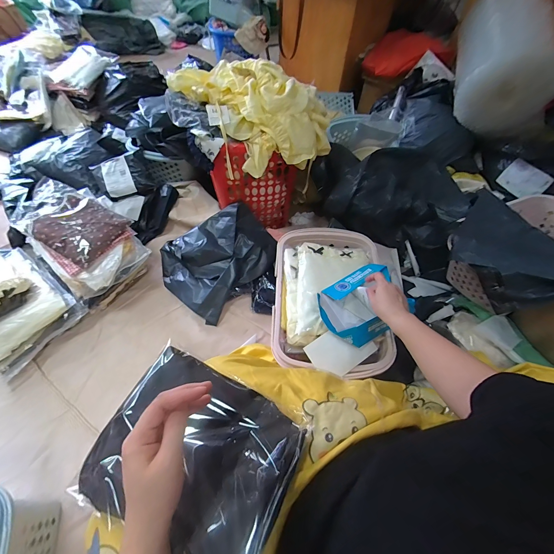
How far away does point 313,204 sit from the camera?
1.22 meters

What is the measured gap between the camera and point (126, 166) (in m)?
1.06

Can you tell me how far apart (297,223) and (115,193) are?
2.380ft

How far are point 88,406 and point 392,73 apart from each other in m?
1.84

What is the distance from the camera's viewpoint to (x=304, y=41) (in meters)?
1.35

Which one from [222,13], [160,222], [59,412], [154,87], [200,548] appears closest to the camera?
[200,548]

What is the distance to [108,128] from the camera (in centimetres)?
120.6

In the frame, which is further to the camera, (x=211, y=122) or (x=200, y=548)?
(x=211, y=122)

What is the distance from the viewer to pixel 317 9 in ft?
4.06

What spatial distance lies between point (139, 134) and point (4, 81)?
4.411ft

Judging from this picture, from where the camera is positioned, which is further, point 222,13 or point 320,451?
point 222,13

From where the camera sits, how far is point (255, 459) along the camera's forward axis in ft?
1.11

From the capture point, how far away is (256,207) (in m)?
1.03

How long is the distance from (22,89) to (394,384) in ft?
7.85

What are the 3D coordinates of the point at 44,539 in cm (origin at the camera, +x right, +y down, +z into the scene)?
(-49.0, 55.5, 57.9)

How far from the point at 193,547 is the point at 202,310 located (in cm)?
67.1

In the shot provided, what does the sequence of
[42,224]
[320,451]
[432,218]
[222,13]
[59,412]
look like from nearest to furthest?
1. [320,451]
2. [59,412]
3. [42,224]
4. [432,218]
5. [222,13]

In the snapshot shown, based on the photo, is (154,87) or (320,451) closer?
(320,451)

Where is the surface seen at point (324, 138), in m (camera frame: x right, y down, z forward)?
(0.143, -0.415, 0.825)

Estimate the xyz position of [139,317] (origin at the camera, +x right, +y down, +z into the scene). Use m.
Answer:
(-0.462, 0.137, 0.922)

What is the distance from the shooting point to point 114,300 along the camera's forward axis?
95.3 centimetres

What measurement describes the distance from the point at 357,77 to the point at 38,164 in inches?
61.15

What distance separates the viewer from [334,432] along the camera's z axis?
1.283 feet
